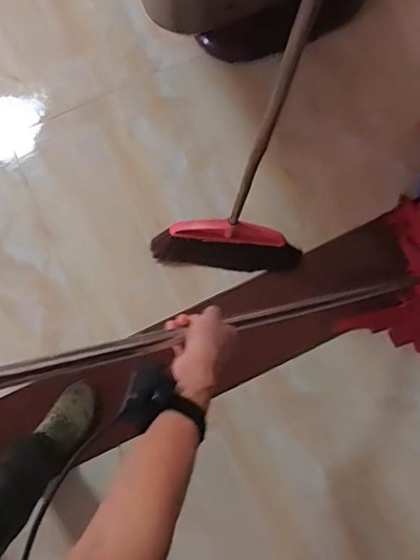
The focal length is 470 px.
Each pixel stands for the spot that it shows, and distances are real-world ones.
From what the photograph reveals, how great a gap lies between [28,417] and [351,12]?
140.5 centimetres

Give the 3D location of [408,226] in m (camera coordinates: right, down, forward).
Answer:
(0.494, -0.140, 1.199)

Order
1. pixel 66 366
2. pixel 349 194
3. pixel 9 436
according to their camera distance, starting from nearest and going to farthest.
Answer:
pixel 66 366 → pixel 9 436 → pixel 349 194

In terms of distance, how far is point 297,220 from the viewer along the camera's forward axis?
1199mm

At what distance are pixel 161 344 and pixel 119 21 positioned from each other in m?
1.030

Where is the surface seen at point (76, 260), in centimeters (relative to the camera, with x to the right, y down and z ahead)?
(-33.8, -5.5, 117.8)

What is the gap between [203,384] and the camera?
1.732ft

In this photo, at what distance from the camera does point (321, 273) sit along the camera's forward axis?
3.815 feet

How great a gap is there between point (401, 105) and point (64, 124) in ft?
3.288

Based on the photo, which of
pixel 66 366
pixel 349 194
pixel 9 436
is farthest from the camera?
pixel 349 194

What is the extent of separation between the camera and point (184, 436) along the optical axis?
0.470 metres

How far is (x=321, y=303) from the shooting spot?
0.815 meters

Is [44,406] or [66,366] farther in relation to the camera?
[44,406]

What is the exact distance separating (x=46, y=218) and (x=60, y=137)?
229mm

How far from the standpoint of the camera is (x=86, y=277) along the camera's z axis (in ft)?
3.896

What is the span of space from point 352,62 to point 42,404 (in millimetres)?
1306

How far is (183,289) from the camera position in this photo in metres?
1.204

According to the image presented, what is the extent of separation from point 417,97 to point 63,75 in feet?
3.405

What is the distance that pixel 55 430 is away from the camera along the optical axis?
1.118 metres

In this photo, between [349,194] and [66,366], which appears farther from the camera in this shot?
[349,194]

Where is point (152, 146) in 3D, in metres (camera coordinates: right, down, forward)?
(-0.154, -0.358, 1.210)

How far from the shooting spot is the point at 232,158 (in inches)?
45.50

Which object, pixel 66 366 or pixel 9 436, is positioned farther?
pixel 9 436
